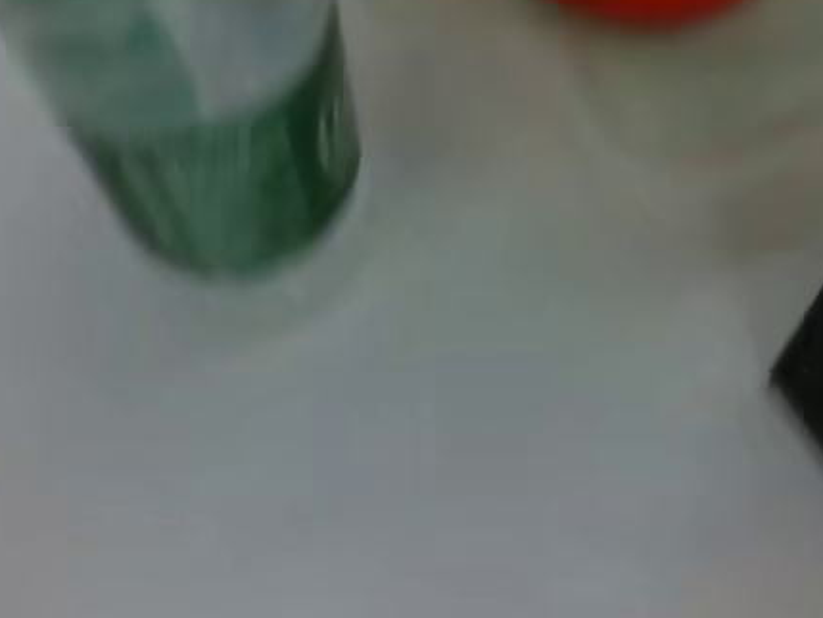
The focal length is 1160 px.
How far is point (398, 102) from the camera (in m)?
0.317
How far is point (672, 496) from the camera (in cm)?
27.8
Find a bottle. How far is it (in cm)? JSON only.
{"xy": [164, 6], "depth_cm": 19.4}
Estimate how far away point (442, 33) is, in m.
0.324
